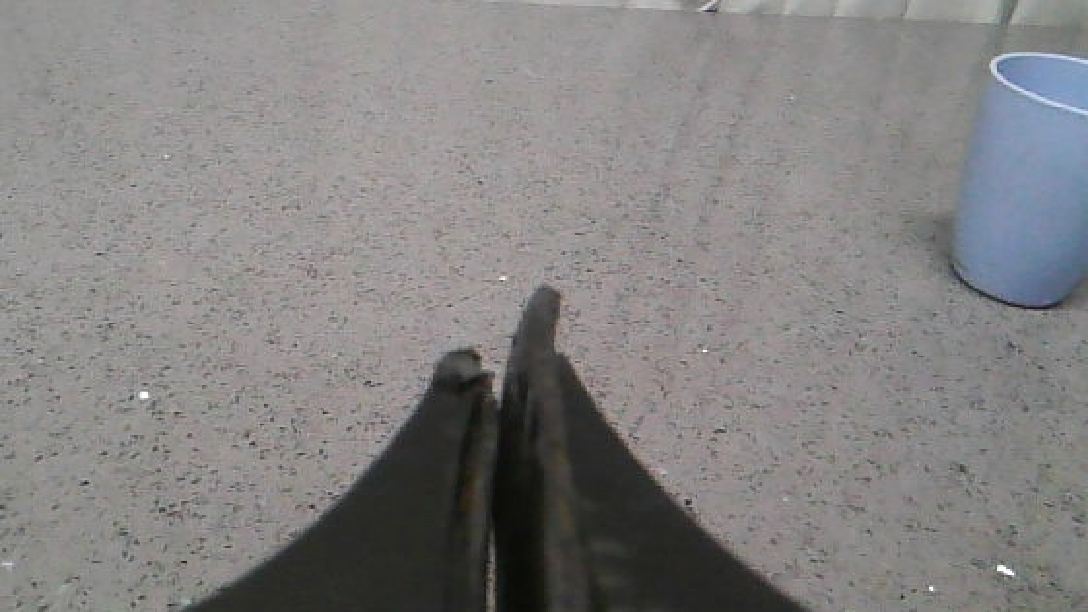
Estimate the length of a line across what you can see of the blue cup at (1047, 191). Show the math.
True span ≈ 12.1 cm
Edges: (1022, 306), (1077, 59)
Span in the image = sqrt((1077 - 1022)^2 + (306 - 59)^2) = 253 px
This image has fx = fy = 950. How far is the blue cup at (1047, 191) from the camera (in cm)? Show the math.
Depth = focal length * true span / span in the image = 950 * 12.1 / 253 = 45.4 cm
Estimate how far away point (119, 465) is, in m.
0.329
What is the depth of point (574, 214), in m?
0.507
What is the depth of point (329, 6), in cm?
77.8
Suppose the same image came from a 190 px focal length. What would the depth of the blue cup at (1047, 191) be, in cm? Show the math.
Depth = focal length * true span / span in the image = 190 * 12.1 / 253 = 9.1 cm
